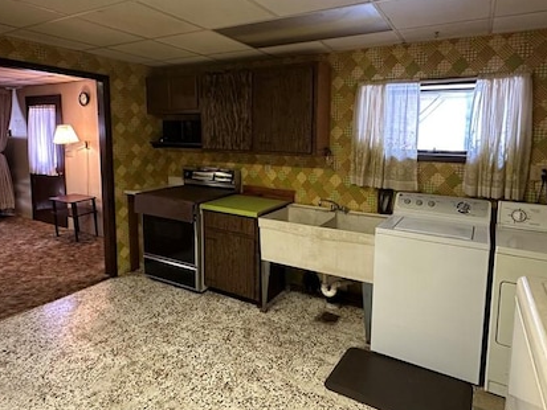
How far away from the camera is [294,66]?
301 centimetres

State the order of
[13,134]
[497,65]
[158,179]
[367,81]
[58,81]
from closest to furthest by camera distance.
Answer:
1. [497,65]
2. [367,81]
3. [158,179]
4. [58,81]
5. [13,134]

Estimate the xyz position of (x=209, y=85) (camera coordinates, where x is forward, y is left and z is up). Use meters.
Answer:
(3.53, 0.64, 1.25)

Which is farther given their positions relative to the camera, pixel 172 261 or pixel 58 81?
pixel 58 81

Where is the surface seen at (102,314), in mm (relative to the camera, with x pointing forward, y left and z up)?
(3245, 1455, -918)

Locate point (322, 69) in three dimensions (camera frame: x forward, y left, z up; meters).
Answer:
(2.97, -0.45, 1.23)

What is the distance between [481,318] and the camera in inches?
83.2

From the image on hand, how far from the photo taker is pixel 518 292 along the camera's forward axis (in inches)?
45.5

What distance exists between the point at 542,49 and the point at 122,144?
3966 mm

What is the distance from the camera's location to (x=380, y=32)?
2419mm

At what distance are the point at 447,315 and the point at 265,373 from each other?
4.08ft

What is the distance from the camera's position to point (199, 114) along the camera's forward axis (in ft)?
12.7

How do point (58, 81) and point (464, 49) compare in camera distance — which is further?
point (58, 81)

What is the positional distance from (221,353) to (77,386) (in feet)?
2.91

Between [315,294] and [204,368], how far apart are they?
1.35m

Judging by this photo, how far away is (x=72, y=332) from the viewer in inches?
117

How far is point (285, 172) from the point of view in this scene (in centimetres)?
358

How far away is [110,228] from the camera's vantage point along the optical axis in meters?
3.93

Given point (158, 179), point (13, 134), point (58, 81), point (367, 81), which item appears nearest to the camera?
point (367, 81)

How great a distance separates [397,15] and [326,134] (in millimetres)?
1268

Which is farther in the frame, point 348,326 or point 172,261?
point 172,261

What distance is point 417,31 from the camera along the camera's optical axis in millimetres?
2350

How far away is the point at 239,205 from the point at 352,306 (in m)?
1.42
